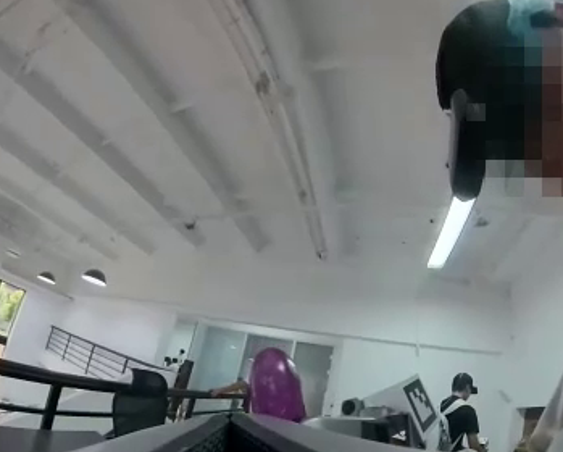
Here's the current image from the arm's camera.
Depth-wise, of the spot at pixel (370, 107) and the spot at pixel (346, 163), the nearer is the spot at pixel (370, 107).
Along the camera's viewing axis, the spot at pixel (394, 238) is 339 centimeters out.
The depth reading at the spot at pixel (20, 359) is 354 centimeters.
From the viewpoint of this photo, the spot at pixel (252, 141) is 276 centimeters away.
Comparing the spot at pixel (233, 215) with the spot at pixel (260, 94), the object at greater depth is the spot at pixel (233, 215).
